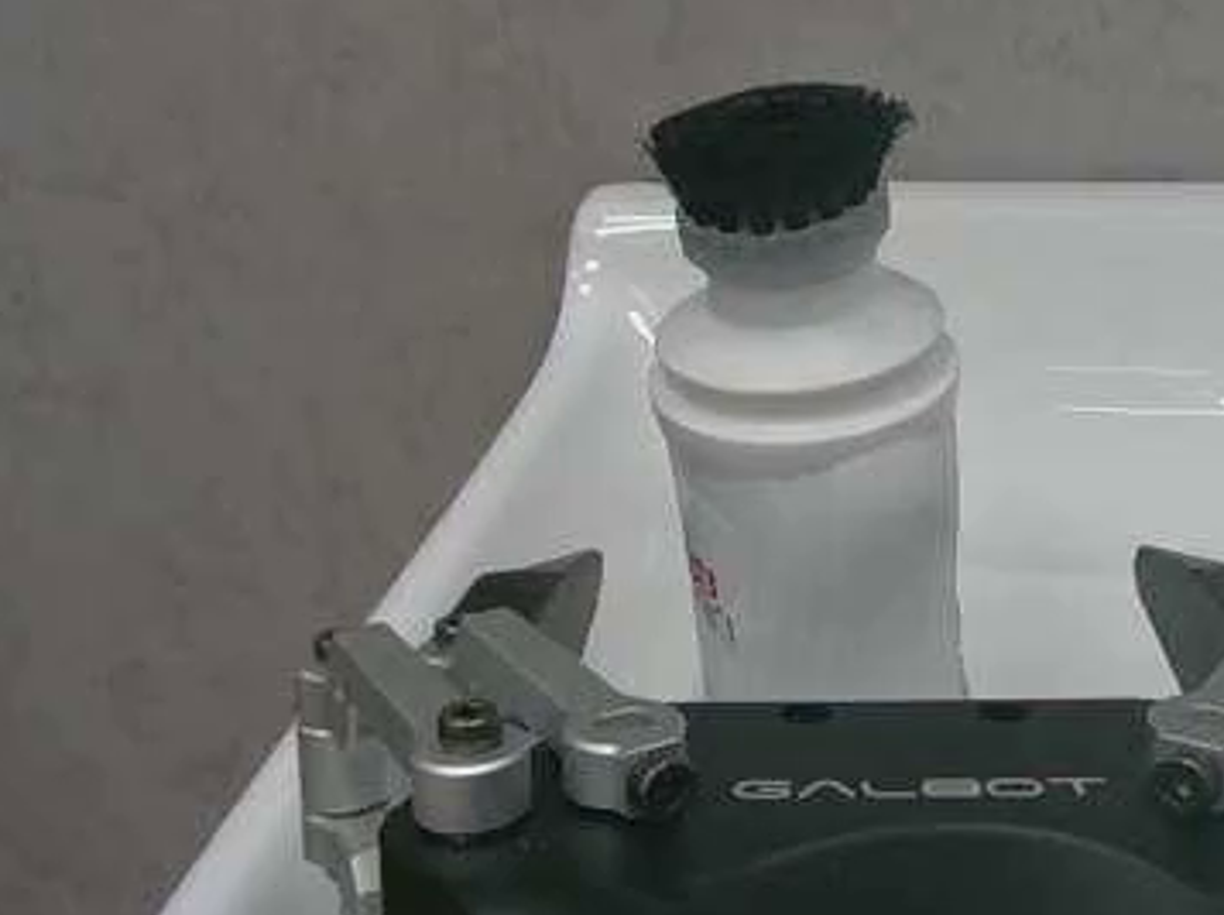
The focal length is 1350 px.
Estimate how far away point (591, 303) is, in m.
0.354
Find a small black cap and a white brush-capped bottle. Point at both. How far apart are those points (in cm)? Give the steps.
Small black cap: pixel (773, 155), depth ≈ 15.5 cm
White brush-capped bottle: pixel (804, 385), depth ≈ 15.6 cm
Difference across the image ≈ 2.7 cm
Depth difference = 15.6 - 15.5 = 0.1 cm
Straight-line distance = √(difference across the image² + depth difference²) = √(2.7² + 0.1²) = 2.7 cm
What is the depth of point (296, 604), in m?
0.480
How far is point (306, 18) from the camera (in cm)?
38.8
